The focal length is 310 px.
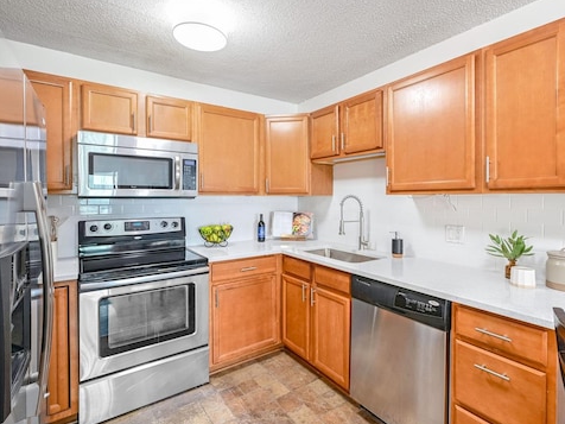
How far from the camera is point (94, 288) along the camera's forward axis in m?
1.91

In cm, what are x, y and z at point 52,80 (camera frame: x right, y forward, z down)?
(-150, 210, -87)

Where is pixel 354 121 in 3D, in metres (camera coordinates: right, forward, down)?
(0.57, 2.38, -0.71)

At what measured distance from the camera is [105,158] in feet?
7.01

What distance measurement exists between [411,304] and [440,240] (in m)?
0.74

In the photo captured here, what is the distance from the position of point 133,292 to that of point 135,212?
0.82 m

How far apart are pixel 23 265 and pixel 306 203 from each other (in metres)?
2.71

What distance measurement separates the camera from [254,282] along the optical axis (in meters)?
2.53

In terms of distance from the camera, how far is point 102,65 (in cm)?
248

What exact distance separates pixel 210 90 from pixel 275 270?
1.80 metres

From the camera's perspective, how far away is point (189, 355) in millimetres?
2229

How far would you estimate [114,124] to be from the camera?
2295mm

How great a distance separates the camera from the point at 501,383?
4.20 feet

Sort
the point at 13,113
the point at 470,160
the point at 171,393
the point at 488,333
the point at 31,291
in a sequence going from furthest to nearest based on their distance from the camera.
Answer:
the point at 171,393 > the point at 470,160 > the point at 488,333 > the point at 31,291 > the point at 13,113

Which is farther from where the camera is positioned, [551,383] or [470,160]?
[470,160]

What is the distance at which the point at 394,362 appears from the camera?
1718 millimetres

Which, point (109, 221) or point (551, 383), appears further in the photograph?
point (109, 221)

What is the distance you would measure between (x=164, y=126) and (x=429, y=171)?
196cm

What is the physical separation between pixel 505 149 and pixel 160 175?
2174 millimetres

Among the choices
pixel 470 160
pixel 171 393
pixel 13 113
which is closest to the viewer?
pixel 13 113

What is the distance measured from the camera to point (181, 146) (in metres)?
2.37

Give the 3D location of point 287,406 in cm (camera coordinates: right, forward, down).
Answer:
(4, 206, 125)

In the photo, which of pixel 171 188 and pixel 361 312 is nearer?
pixel 361 312
